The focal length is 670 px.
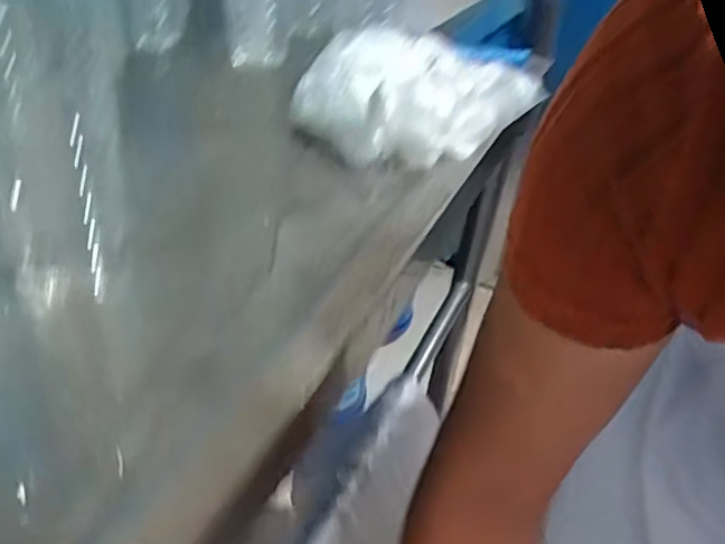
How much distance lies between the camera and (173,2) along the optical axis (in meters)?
0.661

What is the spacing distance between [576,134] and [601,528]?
0.481 metres

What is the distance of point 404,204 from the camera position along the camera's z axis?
1.482 ft

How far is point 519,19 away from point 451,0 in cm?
18.0

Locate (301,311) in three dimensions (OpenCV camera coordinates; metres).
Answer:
(-0.032, 0.021, 0.351)

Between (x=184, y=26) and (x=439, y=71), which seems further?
(x=184, y=26)

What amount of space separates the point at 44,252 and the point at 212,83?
0.255 m

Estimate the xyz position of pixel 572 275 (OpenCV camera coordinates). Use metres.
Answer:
(0.090, 0.002, 0.285)

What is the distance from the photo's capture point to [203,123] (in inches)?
26.61

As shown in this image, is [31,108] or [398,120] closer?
[398,120]

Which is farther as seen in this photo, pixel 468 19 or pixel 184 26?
pixel 468 19

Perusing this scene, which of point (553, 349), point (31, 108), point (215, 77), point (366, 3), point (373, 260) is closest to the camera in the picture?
point (553, 349)

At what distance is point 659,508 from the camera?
1.976ft

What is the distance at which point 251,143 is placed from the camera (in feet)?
2.386

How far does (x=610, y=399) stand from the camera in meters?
0.341

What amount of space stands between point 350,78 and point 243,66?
19.1 cm

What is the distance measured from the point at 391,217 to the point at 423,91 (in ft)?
0.352

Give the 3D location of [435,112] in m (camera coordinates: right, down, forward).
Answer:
(0.053, -0.115, 0.478)

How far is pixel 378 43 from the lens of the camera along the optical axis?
1.964 feet

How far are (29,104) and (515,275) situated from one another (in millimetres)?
444

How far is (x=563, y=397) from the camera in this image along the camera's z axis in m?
0.339

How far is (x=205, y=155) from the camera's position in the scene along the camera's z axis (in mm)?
701

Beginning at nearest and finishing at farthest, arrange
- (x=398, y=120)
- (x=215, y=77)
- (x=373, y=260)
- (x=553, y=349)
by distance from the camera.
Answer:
1. (x=553, y=349)
2. (x=373, y=260)
3. (x=398, y=120)
4. (x=215, y=77)
